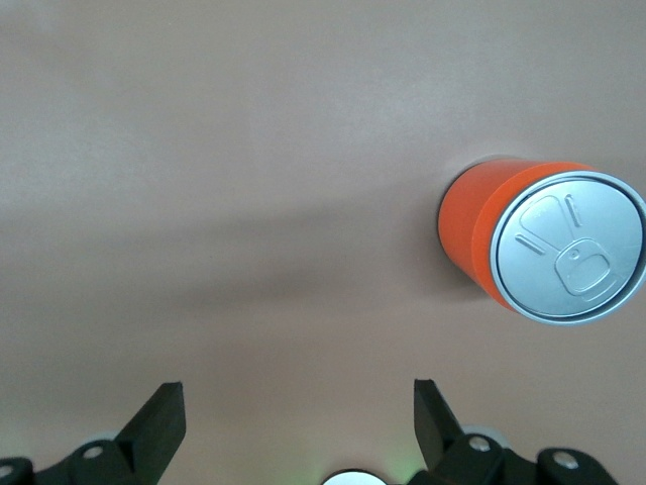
What depth would a depth sensor at the camera report for the grey pull-tab lid near <545, 249>?
=> 39.7 cm
How much distance separates the camera from the surface at <436, 15>?
=> 53.7 cm
I'd like the distance from the camera to the surface at <564, 221>.
=> 39.0 cm
What's the depth of the surface at <230, 129> in this frame?
=> 59.0 cm
How far is the grey pull-tab lid near <545, 249> located from the surface at <84, 90>?
=> 66.5 cm
What distance is there between the surface at <82, 116> and the surface at <256, 411>?
=> 56.9 cm
Is the surface at <516, 419> at a shallower depth than the surface at <84, 90>? Write 1 for yes and 0 for no.
=> 0
